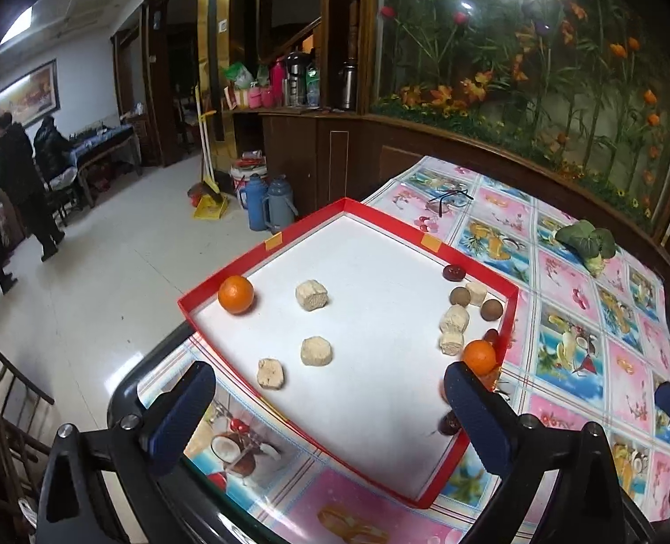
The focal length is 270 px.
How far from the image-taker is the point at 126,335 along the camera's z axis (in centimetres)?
107.8

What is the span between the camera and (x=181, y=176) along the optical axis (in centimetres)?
258.3

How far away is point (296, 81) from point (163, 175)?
217.9cm

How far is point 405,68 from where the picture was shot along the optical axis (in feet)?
3.622

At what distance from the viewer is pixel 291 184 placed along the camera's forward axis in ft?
5.420

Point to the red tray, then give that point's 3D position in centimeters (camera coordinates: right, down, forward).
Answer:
[508, 314], at (19.2, 4.5, 25.5)

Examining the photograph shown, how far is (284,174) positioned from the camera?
5.385ft

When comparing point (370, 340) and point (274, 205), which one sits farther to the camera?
point (274, 205)

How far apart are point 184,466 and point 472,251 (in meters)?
0.425

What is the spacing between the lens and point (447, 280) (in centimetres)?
30.5

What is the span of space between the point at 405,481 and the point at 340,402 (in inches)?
3.20

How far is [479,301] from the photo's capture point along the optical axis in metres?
0.274

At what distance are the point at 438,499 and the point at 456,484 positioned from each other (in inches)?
0.74

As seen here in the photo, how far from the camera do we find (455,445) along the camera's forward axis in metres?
0.164

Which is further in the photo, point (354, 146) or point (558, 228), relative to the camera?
point (354, 146)

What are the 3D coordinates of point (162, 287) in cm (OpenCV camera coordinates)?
(-98.8, 7.7, 134.4)

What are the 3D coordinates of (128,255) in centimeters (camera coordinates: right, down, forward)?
(-147.4, -13.8, 155.2)

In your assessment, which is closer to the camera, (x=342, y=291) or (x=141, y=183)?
(x=342, y=291)
